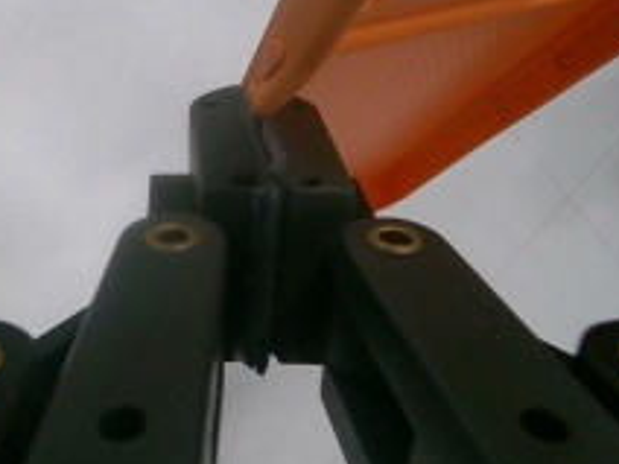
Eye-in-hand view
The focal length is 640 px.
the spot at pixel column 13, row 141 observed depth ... 256 mm
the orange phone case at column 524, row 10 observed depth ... 139 mm
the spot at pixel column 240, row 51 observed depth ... 329 mm
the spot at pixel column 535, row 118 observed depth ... 419 mm
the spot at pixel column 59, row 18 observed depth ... 284 mm
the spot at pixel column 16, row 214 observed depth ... 249 mm
